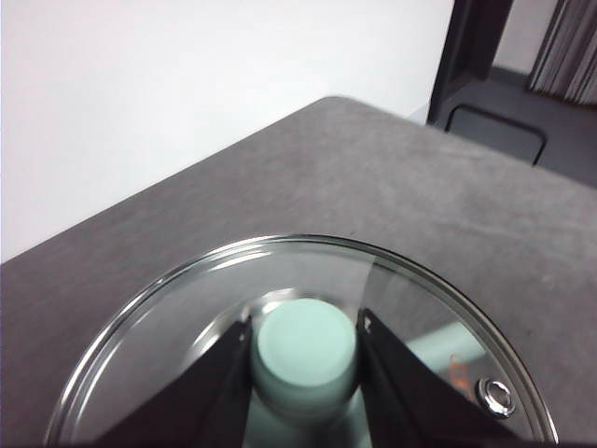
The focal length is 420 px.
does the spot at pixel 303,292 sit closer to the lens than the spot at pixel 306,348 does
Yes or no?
No
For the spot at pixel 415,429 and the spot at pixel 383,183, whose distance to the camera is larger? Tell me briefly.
It would be the spot at pixel 383,183.
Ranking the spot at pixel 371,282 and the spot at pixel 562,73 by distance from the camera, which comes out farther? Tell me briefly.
The spot at pixel 562,73, it's more distant.
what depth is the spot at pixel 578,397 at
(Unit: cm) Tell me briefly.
I'd say 43.3 cm.
